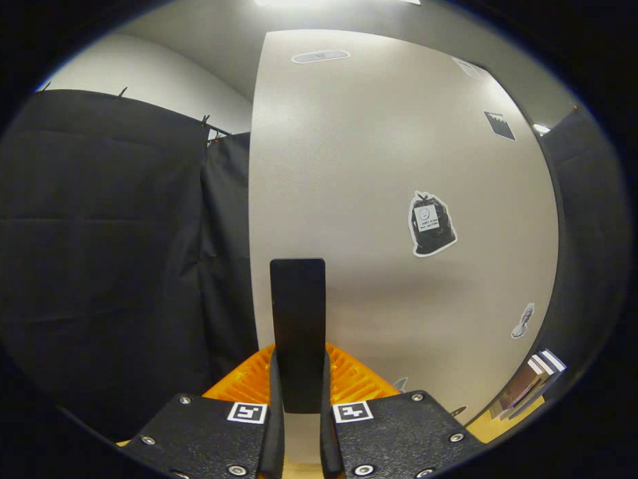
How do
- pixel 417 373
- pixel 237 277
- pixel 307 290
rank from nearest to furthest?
1. pixel 307 290
2. pixel 417 373
3. pixel 237 277

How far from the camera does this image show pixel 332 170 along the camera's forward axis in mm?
166

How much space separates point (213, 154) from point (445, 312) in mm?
1381

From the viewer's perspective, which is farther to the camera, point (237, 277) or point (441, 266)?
point (237, 277)

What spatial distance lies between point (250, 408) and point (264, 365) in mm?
48

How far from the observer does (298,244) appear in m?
0.17

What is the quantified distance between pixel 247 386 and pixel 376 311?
0.11 metres

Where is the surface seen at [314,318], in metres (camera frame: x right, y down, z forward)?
(-0.002, 0.054, 0.123)

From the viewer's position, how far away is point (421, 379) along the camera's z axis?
0.15m

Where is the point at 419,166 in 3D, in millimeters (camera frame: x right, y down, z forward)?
(81, -67, 153)

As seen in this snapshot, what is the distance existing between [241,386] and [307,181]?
6.43 inches

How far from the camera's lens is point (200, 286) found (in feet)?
3.19

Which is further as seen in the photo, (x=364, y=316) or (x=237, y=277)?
(x=237, y=277)

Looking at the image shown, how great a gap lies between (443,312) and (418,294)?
1.23 inches

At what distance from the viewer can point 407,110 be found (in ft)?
0.51

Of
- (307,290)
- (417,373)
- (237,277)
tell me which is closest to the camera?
(307,290)

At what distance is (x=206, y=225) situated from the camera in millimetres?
1035

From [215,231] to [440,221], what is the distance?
3.500 ft

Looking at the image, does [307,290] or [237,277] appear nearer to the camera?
[307,290]

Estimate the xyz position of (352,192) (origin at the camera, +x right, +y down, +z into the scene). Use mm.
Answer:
(26, -41, 163)

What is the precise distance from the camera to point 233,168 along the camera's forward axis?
1.09 m

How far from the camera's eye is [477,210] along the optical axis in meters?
0.14

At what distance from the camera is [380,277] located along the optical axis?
0.518 ft
